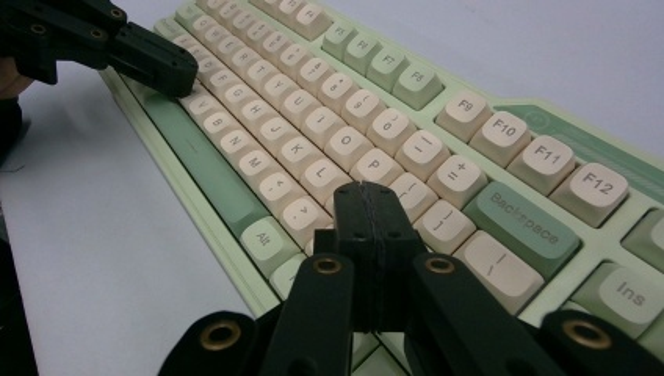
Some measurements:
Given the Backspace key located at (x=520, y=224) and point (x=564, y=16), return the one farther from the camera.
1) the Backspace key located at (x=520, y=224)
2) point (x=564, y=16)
2)
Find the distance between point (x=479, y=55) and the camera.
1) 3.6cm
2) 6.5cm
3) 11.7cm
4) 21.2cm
4)
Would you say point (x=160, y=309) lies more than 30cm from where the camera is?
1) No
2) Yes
1)
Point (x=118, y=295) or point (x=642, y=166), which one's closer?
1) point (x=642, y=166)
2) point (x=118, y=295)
1)
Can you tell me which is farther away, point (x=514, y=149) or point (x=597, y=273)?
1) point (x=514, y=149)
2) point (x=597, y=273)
1)
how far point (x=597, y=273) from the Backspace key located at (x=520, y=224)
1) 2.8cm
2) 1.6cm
1)
